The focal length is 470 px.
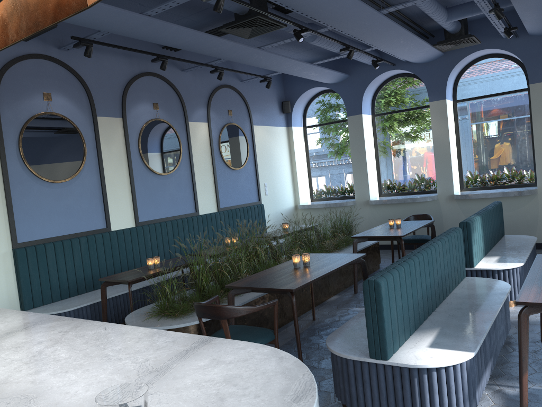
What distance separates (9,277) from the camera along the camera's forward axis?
5.17 meters

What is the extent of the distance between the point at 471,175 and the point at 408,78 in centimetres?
222

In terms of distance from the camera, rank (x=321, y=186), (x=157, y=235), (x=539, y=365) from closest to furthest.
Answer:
1. (x=539, y=365)
2. (x=157, y=235)
3. (x=321, y=186)

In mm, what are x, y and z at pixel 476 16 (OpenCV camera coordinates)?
(3379, -3066, 7713)

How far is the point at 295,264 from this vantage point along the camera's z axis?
14.6 feet

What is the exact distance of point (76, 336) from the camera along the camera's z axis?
181cm

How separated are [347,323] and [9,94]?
14.6 feet

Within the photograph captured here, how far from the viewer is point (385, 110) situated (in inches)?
371

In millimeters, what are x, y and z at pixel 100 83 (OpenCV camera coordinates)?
(-2285, -1605, 6283)

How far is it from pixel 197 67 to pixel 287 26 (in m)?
1.81

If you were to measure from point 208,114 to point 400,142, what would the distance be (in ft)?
12.7

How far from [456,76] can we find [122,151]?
603 cm

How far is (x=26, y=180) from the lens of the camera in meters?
5.38

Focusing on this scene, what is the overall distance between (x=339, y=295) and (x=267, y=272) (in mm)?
2076

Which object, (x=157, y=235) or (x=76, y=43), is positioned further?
(x=157, y=235)

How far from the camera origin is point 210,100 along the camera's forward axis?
26.5ft

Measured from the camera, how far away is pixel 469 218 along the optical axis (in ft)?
17.0

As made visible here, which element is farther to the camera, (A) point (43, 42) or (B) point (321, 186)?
(B) point (321, 186)

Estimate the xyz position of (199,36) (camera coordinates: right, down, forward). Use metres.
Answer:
(-0.88, -2.03, 5.73)

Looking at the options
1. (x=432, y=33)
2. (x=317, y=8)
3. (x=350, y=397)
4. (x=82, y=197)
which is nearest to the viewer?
(x=350, y=397)

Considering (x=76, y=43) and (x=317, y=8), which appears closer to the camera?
(x=317, y=8)

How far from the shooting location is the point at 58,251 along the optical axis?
557 centimetres

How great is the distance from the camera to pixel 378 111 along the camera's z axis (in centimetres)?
950
